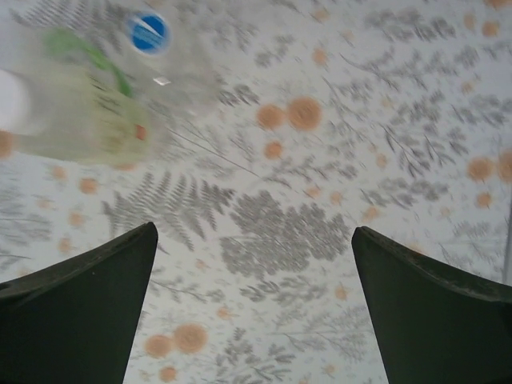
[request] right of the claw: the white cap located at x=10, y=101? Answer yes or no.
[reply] No.
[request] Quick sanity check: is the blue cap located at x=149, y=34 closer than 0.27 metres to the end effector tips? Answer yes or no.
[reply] Yes.
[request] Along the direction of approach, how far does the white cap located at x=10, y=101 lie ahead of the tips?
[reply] Around 1.9 inches forward.
